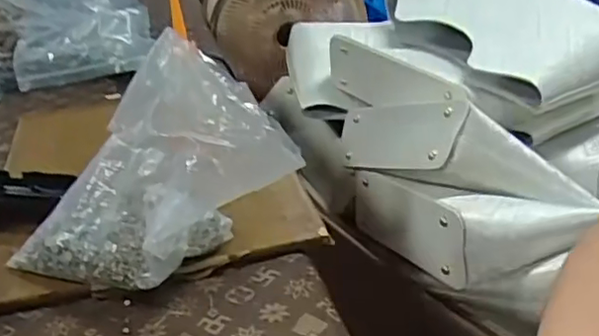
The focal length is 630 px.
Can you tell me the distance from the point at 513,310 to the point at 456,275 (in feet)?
0.250

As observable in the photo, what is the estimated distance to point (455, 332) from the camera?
0.703 m

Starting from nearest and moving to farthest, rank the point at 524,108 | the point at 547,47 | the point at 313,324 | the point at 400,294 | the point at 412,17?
the point at 313,324, the point at 400,294, the point at 524,108, the point at 412,17, the point at 547,47

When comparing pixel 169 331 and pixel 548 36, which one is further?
pixel 548 36

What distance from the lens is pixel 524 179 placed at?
2.386 ft

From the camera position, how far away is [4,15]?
92.7 centimetres

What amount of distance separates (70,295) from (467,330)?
1.397 ft

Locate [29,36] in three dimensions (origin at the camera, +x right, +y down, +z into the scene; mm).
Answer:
(-391, -191, 909)

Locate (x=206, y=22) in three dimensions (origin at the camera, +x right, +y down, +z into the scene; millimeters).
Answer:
(-181, -282, 1215)

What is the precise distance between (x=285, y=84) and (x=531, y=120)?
420 millimetres

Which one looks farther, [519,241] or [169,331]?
[519,241]

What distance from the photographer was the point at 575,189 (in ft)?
2.458

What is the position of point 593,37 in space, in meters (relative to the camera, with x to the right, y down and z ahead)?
(0.411, -0.183, 0.875)

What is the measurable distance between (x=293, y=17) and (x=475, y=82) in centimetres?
57.8

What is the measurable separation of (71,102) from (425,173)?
0.523m

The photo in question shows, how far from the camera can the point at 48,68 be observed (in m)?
0.863

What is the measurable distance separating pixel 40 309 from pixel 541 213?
51.0 cm

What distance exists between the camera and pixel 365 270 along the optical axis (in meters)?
0.767

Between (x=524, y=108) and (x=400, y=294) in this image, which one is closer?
(x=400, y=294)

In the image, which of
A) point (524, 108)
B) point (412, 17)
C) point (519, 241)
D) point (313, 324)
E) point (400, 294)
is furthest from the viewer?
point (412, 17)

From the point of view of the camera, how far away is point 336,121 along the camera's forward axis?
1001 mm

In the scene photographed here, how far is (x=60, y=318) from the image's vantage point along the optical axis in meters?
0.498

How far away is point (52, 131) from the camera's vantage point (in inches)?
31.55
